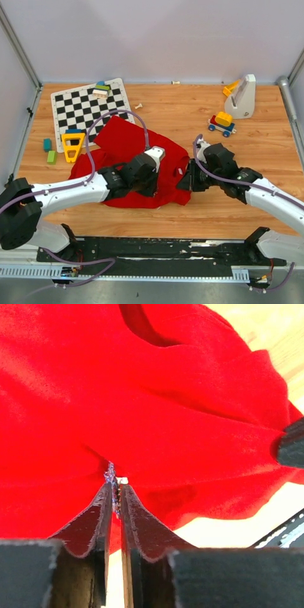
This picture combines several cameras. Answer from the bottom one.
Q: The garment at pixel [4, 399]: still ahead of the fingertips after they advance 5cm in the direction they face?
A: Yep.
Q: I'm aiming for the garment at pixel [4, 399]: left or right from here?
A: left
